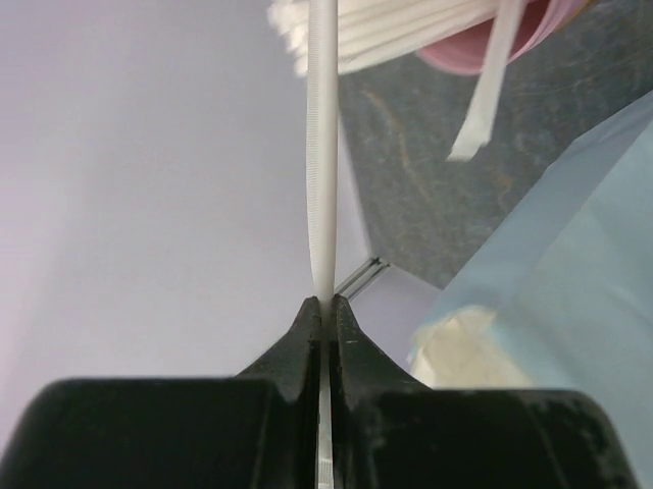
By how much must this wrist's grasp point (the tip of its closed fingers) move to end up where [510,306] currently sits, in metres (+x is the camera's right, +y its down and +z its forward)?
(0.079, 0.007, 0.022)

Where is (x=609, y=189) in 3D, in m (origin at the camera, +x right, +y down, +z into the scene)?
(0.146, -0.030, 0.209)

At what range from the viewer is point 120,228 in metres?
0.485

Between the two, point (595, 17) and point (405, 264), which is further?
point (405, 264)

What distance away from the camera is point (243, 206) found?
0.591 meters

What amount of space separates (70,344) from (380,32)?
512 millimetres

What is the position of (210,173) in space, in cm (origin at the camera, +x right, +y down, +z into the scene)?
(-16.3, -9.8, 53.6)

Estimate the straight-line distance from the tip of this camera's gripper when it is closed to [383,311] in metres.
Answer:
0.651

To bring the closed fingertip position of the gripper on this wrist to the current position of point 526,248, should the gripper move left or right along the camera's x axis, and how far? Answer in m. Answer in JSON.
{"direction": "right", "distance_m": 0.102}

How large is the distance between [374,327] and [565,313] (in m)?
0.594

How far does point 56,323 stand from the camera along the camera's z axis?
0.478 m

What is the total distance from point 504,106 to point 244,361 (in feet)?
1.898

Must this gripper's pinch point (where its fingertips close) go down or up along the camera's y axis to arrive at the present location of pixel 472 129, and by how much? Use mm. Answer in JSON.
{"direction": "up", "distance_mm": 76}

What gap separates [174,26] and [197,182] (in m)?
0.183

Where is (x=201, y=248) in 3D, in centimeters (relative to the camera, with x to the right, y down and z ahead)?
(-18.7, 0.2, 57.1)

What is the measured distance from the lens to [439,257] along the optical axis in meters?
0.637

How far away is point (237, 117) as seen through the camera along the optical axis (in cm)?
52.9

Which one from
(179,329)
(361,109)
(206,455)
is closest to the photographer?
(206,455)

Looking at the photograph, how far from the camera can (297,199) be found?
25.79 inches

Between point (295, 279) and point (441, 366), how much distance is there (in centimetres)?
46.1

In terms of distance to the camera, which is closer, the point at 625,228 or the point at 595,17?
the point at 625,228

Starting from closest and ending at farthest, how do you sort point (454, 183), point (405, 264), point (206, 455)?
point (206, 455)
point (454, 183)
point (405, 264)

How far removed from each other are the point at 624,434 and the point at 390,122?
17.51 inches

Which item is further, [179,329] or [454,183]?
[179,329]

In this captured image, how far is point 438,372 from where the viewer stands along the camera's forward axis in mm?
291

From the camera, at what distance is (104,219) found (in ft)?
1.538

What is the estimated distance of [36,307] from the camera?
1.496ft
